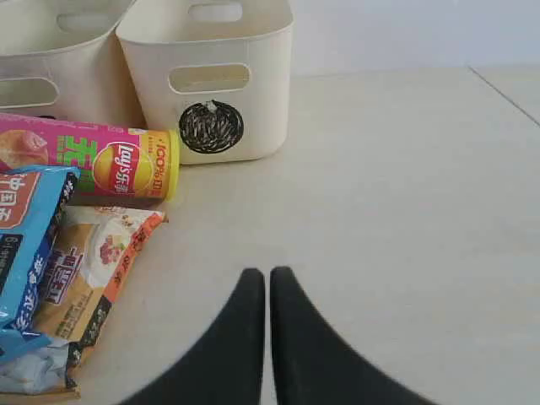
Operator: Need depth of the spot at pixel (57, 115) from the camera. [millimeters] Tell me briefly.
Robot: Estimated at 413 mm.
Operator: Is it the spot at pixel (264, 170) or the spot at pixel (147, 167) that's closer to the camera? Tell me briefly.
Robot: It's the spot at pixel (147, 167).
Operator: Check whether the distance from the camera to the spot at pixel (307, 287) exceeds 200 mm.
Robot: yes
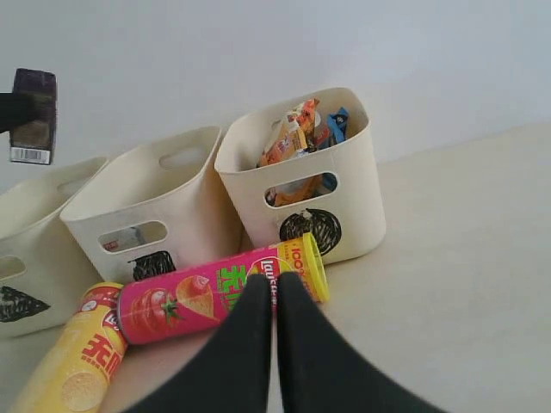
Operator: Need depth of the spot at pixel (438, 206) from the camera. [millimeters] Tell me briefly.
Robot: Estimated at 523 mm.
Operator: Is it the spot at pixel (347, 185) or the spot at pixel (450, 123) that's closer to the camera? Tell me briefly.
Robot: It's the spot at pixel (347, 185).
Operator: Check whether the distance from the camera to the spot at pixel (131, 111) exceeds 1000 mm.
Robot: no
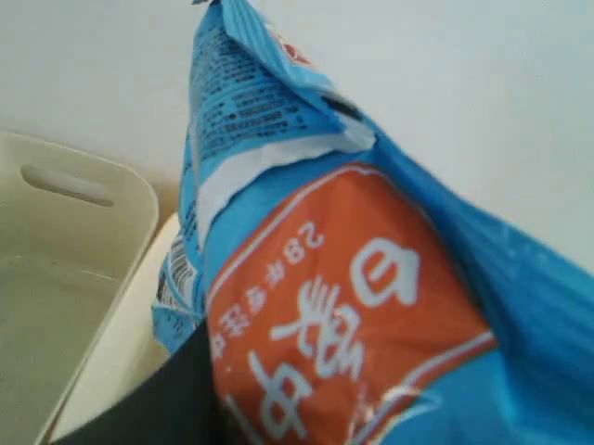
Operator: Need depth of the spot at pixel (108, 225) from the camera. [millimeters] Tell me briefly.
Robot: Estimated at 374 mm.
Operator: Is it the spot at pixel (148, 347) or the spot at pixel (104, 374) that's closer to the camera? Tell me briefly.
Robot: It's the spot at pixel (104, 374).
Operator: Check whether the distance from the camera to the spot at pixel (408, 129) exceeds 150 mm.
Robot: yes
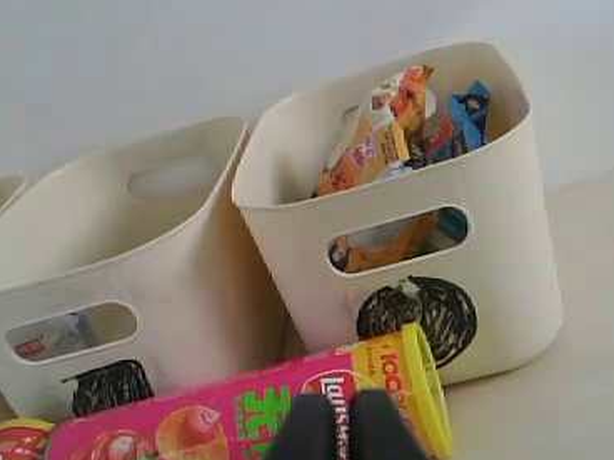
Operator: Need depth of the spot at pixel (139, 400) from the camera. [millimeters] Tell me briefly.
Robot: Estimated at 465 mm.
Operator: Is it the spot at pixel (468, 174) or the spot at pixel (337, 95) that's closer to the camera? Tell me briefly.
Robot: It's the spot at pixel (468, 174).
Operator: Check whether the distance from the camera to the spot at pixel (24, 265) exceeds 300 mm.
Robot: yes
